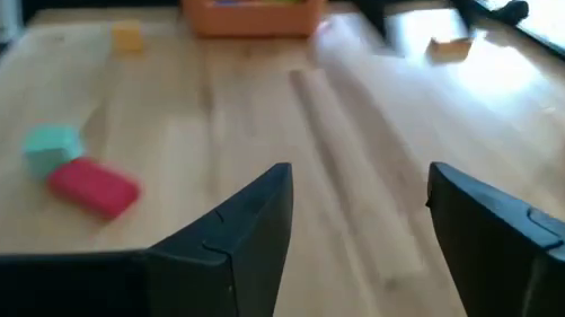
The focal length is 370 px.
Are the fingertips left or right of the red block at (x=87, y=183) from this viewpoint? Answer: right
Is the gripper located left or right of the teal cube at (x=54, y=143) in the camera view? Answer: right
robot gripper, avoid the red block at (x=87, y=183): which vertical image direction? Answer: up
